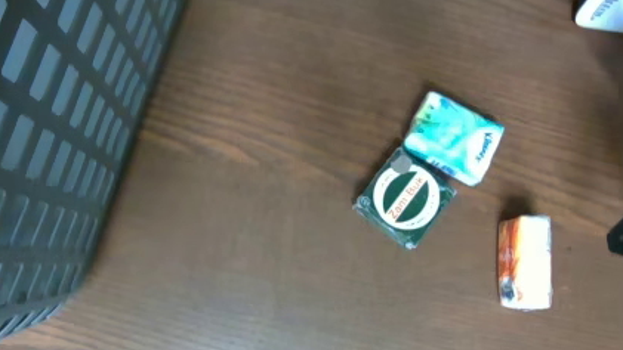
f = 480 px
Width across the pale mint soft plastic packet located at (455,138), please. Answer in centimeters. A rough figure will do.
~7 centimeters

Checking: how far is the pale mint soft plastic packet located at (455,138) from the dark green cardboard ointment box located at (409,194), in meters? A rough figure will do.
~0.06 meters

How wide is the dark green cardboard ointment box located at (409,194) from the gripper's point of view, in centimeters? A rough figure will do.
~6 centimeters

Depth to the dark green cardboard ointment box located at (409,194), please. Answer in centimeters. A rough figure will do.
~40 centimeters

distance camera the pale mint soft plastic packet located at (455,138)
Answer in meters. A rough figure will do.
~0.40 meters

